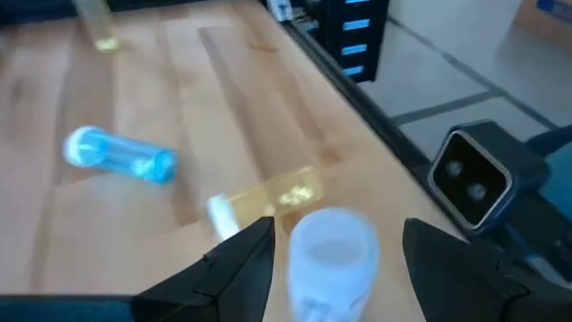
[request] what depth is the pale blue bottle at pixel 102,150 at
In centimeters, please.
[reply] 20.4
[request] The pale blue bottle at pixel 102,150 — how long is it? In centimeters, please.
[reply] 6.9
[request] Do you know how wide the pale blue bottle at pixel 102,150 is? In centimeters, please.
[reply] 2.3
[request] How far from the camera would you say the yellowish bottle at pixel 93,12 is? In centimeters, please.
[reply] 30.0
